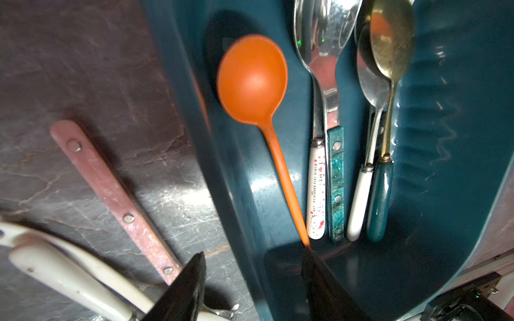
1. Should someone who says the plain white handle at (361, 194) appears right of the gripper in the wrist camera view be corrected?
no
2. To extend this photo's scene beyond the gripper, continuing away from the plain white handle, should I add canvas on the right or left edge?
left
